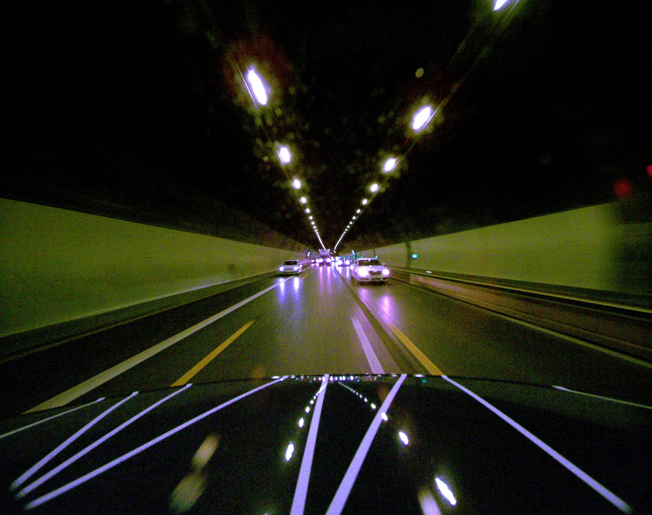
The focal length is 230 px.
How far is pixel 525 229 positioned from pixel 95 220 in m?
17.0

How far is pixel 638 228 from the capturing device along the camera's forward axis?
7055mm

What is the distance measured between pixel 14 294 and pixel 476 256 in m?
19.5

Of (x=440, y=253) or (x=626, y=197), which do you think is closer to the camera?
(x=626, y=197)

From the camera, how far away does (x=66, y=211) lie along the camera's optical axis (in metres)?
6.06

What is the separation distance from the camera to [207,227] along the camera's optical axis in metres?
12.8

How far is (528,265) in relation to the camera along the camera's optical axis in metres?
10.9

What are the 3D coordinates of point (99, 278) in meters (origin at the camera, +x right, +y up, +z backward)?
(-7.14, -0.57, -7.18)

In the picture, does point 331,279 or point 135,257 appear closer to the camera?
point 135,257

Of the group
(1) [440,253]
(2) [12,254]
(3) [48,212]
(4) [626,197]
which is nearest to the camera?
(2) [12,254]

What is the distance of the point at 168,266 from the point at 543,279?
16657mm

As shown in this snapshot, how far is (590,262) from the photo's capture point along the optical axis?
837cm

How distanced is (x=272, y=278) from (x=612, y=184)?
18.9m

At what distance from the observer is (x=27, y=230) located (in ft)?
17.8

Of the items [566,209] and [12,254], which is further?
[566,209]

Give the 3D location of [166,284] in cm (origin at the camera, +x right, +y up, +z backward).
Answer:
(-703, -106, -998)

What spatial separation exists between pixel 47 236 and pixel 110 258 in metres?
1.83

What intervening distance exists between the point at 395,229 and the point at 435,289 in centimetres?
2024

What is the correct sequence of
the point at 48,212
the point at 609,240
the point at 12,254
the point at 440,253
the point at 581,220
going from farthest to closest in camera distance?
the point at 440,253 → the point at 581,220 → the point at 609,240 → the point at 48,212 → the point at 12,254

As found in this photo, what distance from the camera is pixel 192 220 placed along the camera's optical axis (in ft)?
36.9

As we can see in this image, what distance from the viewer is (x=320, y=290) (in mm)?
11646

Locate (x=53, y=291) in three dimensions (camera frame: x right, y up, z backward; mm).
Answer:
(-7124, -824, -5963)

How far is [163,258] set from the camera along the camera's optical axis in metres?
9.99
